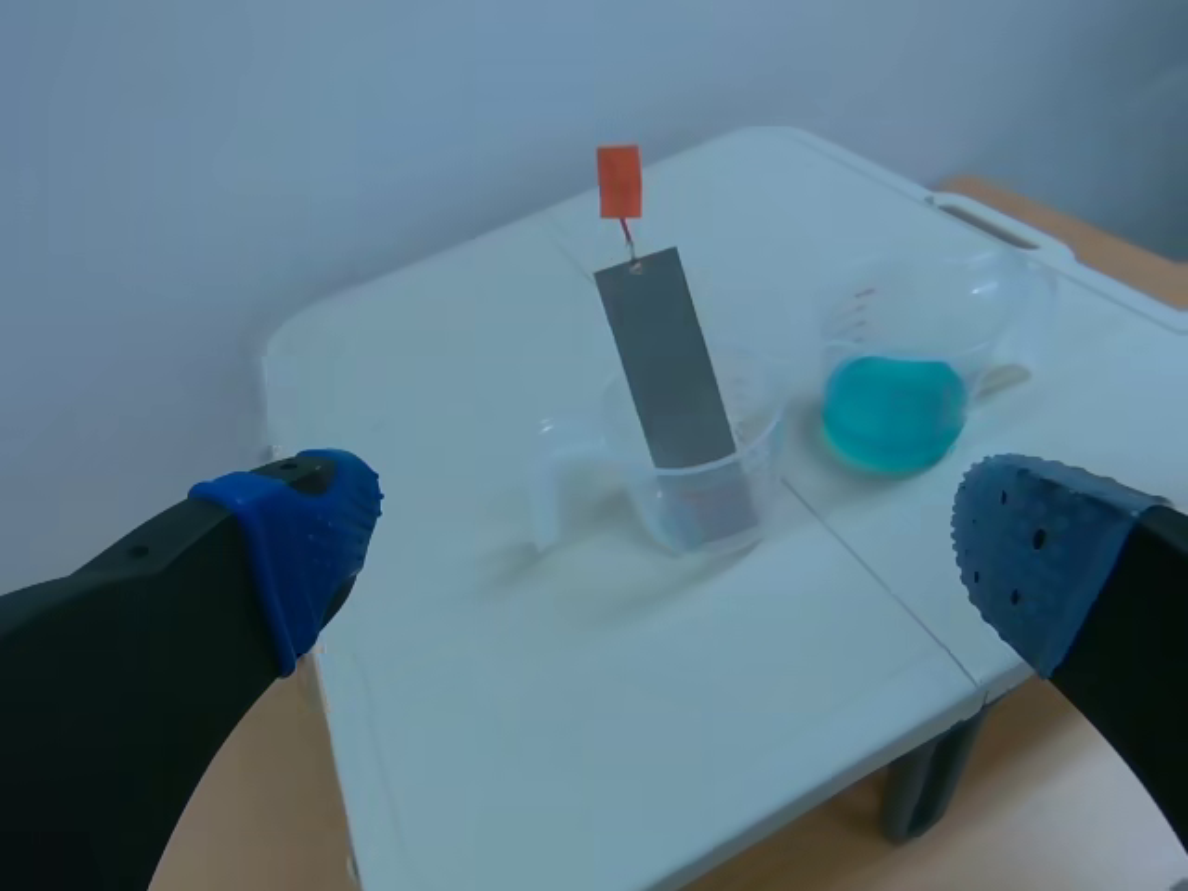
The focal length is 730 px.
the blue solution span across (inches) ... 2.9
